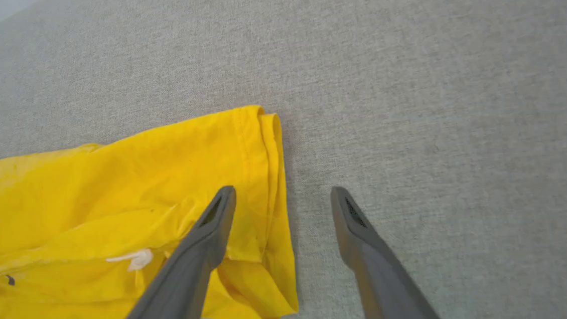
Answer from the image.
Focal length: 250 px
How far does the spot at (131, 273) lie from the point of view of this shot (cm)? Just the number.
14.4
Quick one: depth of the spot at (318, 145) (cm)? Just the number.
14.6
Let me know the depth of the spot at (423, 203). (Unit: cm) Just the number.
12.6
Can you tell how far the spot at (503, 209) is from the camera (cm)? Just the number.
11.6
Where along the depth axis is the spot at (273, 224), counting from the camera (cm)? Just the number.
14.0
Give me the range from the camera to the spot at (226, 198). (Unit: cm) Just the number.
10.0
How far is the spot at (446, 132) from me, looking through this camera (cm)? Just the number.
13.2
Say how far the spot at (318, 145) is from the spot at (131, 273). (Unit: cm) Just the number.
13.9
